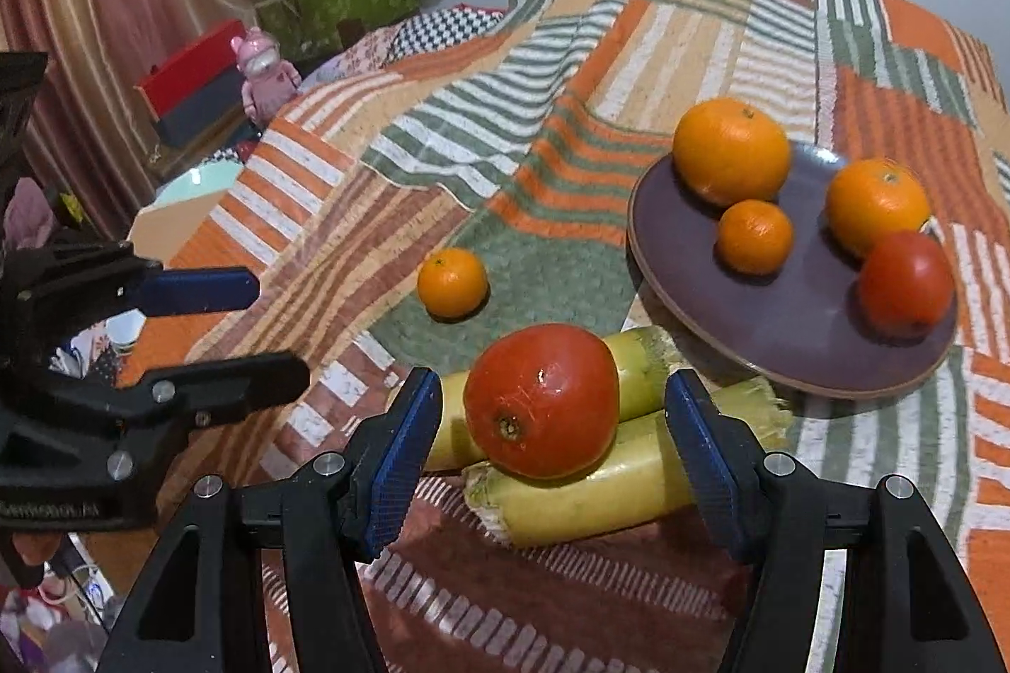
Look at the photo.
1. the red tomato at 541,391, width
Looks like 0.043m.
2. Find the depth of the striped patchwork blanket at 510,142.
The camera is 0.306m from the striped patchwork blanket.
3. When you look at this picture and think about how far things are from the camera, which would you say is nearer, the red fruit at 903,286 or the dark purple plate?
The red fruit is closer to the camera.
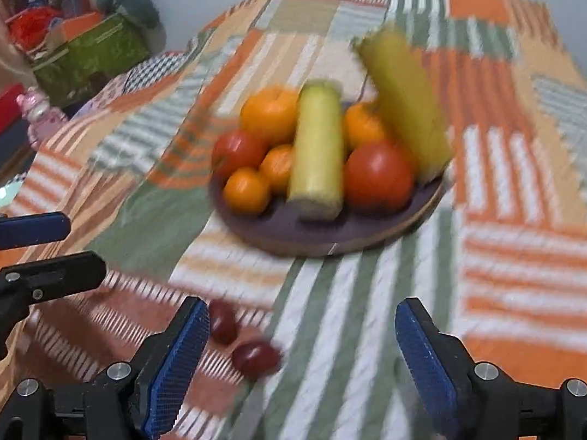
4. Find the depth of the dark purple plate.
The camera is 0.234m from the dark purple plate.
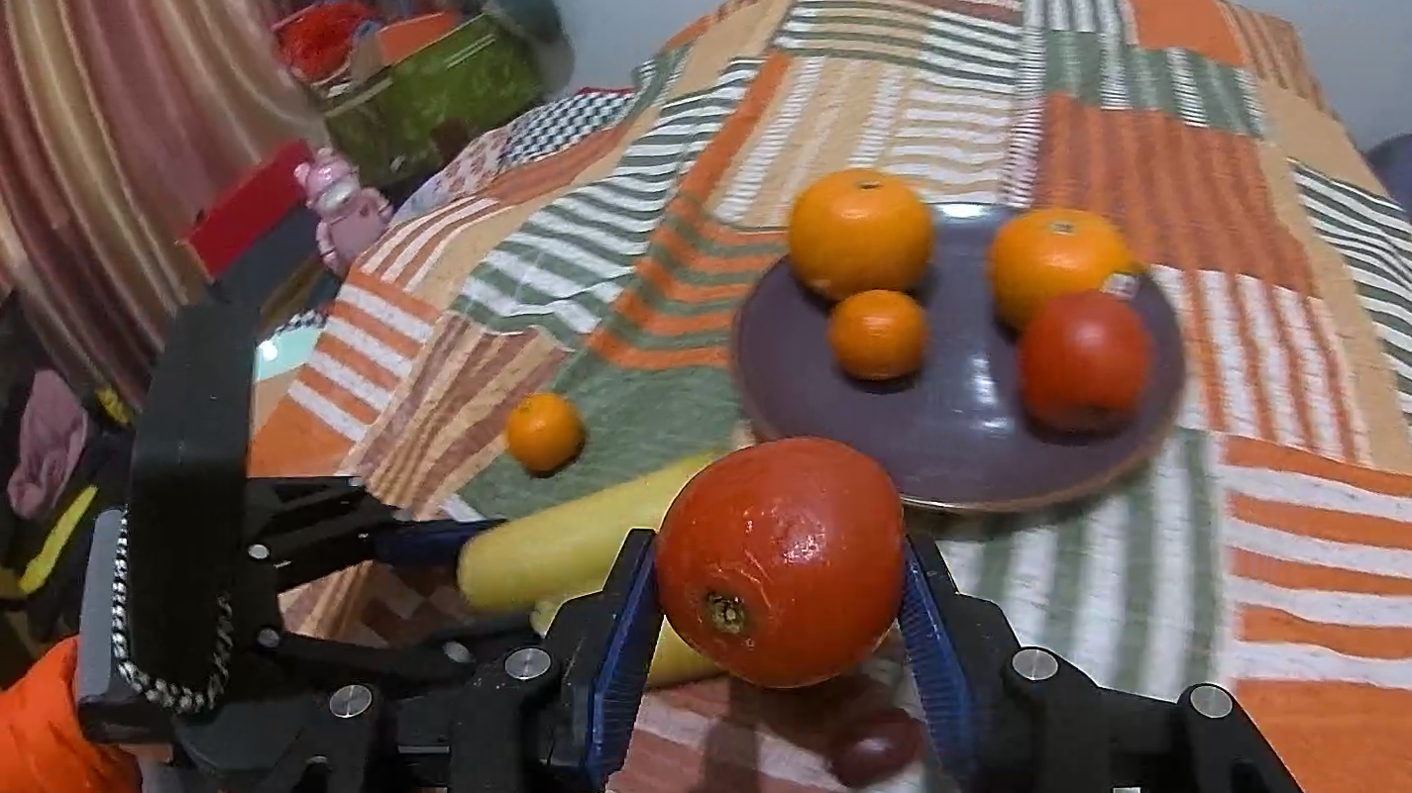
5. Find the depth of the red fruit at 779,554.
The camera is 0.095m from the red fruit at 779,554.
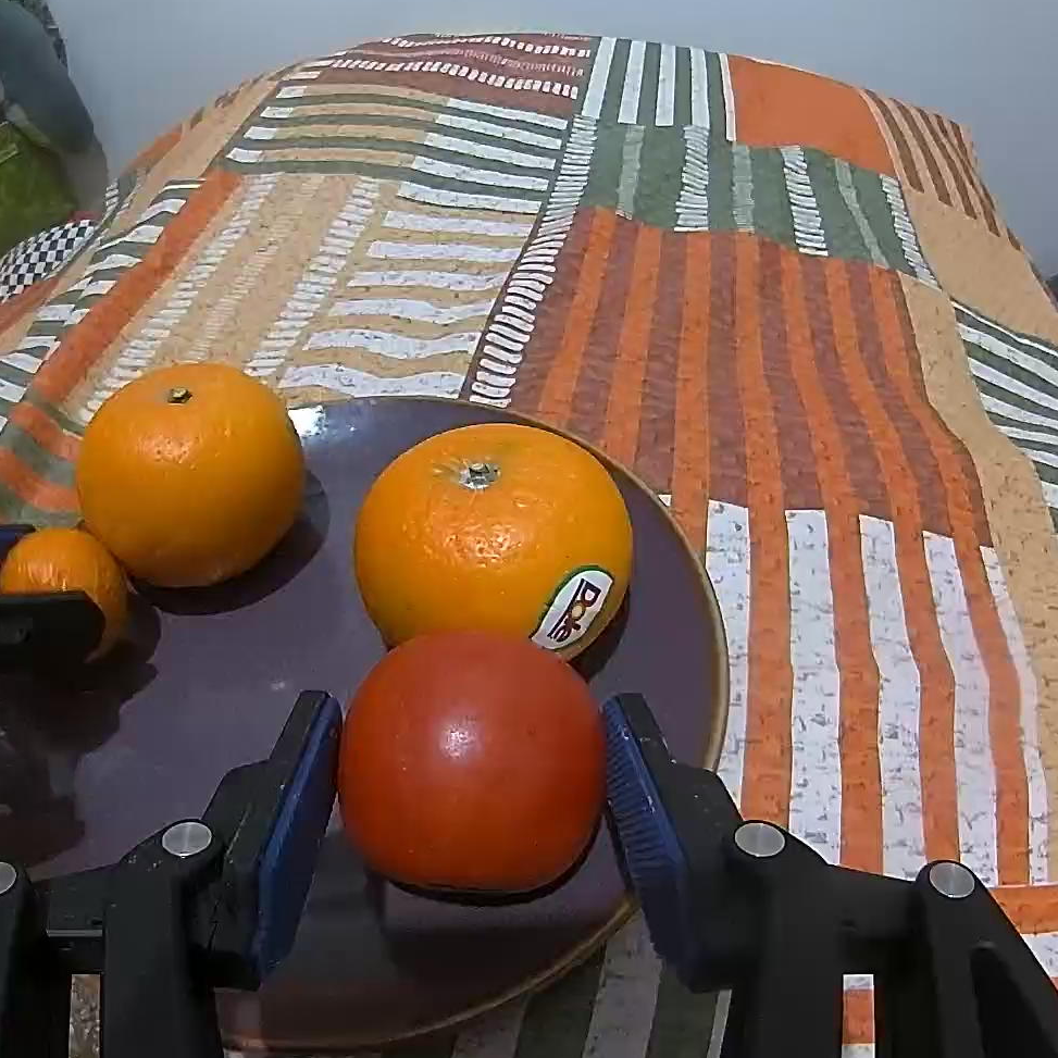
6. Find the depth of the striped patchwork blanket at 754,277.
The camera is 0.269m from the striped patchwork blanket.
